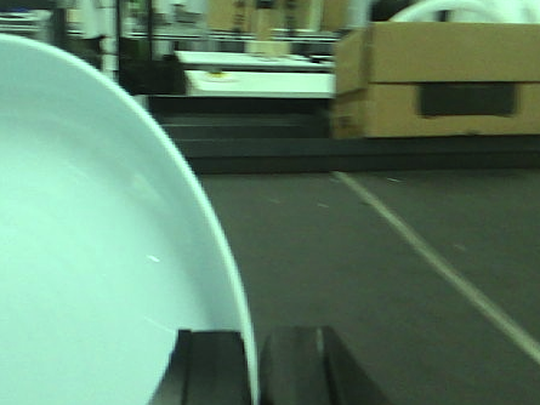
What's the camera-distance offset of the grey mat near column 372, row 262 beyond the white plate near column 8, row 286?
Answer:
About 31.9 inches
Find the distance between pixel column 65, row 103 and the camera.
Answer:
About 6.5 inches
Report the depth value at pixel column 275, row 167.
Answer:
About 55.7 inches
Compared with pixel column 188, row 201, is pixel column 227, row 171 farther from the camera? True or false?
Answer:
True
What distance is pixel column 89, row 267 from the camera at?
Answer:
About 6.5 inches
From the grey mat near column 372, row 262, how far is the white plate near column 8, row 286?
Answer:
About 33.5 inches
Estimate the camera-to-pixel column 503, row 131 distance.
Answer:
About 60.5 inches
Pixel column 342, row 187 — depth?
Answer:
About 53.2 inches
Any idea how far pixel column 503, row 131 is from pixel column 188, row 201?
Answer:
About 60.2 inches
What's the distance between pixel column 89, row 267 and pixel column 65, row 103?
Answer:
About 1.8 inches
